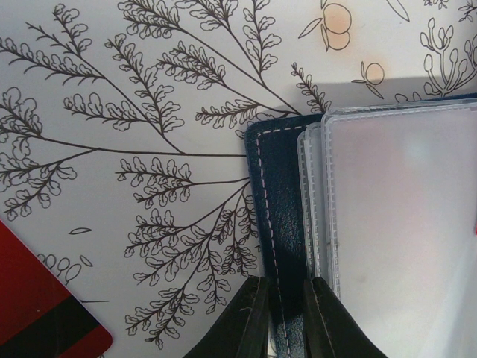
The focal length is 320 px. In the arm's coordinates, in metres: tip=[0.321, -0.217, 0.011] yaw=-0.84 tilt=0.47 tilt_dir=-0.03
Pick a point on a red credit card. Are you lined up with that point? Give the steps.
Red credit card: pixel (27, 321)
Where the gripper would land: (285, 293)
Offset right in the image ≈ -0.067 m
Offset up in the image ≈ 0.002 m
Image right, in the arm's axes = (cos(yaw), sin(yaw)) = (cos(-0.84), sin(-0.84)) = (0.667, -0.745)
Image up, in the arm's axes = (-sin(yaw), cos(yaw)) = (0.745, 0.667)
Move = offset right · image right + offset up · image up = -0.067 · (0.667, -0.745) + 0.002 · (0.745, 0.667) = (-0.043, 0.051) m
New position = tip + move = (0.321, -0.217) + (-0.043, 0.051) = (0.278, -0.166) m
Distance to move = √((-0.043)² + 0.051²) = 0.067 m
Lined up (within 0.02 m)? 0.067 ≥ 0.02, so no
